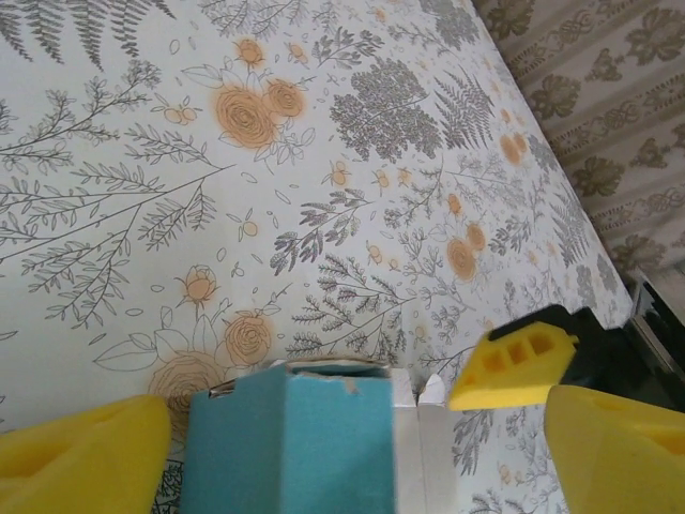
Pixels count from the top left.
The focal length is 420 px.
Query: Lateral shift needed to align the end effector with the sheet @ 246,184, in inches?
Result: 2.5 to the left
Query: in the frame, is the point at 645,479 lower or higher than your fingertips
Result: lower
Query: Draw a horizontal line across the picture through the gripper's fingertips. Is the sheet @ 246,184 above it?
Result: yes
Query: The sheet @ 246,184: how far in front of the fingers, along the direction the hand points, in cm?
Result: 18.0
